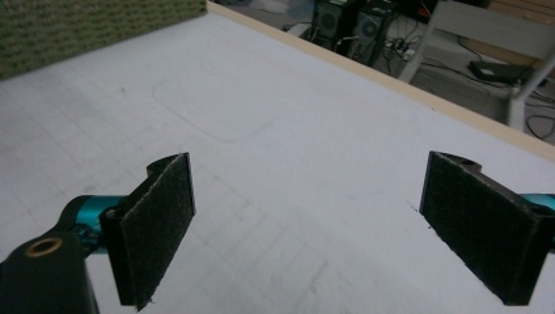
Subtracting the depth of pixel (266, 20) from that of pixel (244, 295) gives -203.4 cm.
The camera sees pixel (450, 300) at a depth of 19.7 cm.
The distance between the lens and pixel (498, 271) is 6.9 cm.
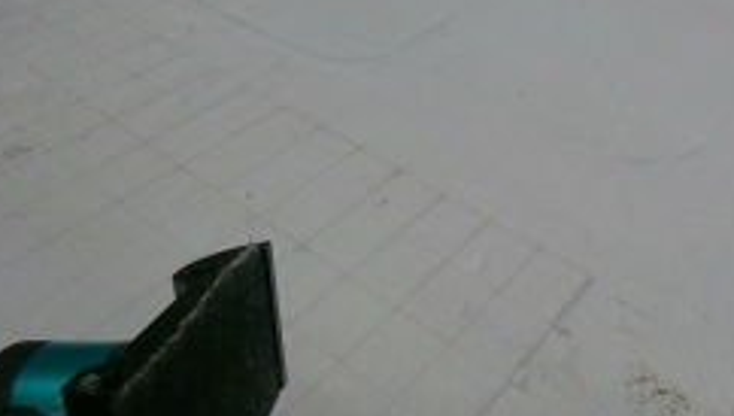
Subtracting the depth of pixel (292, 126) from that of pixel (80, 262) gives -4.8 cm.
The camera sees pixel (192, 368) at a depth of 7.8 cm.
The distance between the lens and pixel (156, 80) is 28.2 cm.
